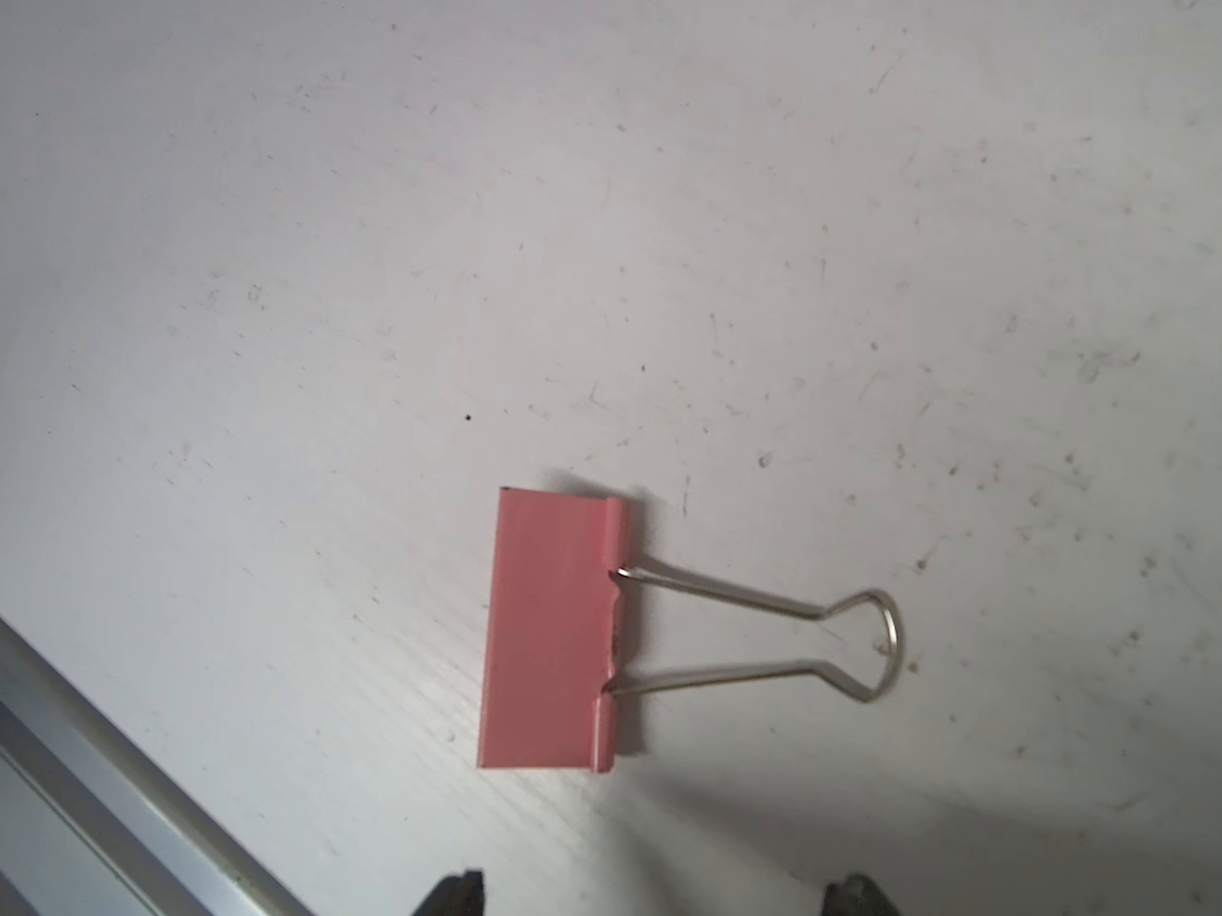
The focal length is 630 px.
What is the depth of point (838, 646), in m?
0.12
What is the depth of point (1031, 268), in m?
0.13
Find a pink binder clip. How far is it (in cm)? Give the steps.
Pixel: (562, 565)
Endpoints: (489, 627), (901, 660)
Apparent size = √((901 - 489)² + (660 - 627)²) = 413 px
Real size ≈ 8.1 cm
Depth = focal length · real size / apparent size = 630 · 8.1 / 413 = 12.4 cm
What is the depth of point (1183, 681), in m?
0.11
